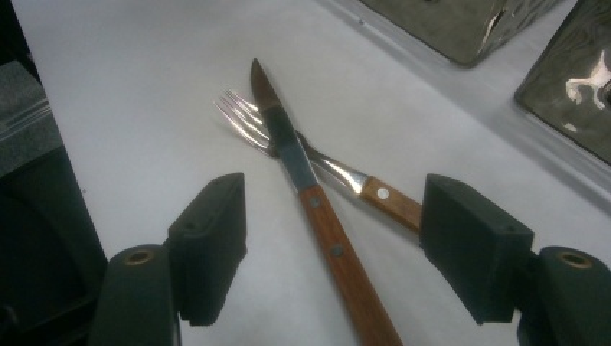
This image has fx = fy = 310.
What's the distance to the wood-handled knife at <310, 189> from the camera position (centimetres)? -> roughly 17 centimetres
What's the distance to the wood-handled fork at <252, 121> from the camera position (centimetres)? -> roughly 20 centimetres
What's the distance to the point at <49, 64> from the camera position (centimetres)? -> roughly 26 centimetres
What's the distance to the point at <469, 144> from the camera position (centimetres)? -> roughly 18 centimetres
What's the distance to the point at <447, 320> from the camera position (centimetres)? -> roughly 14 centimetres
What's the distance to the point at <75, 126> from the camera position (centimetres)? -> roughly 22 centimetres
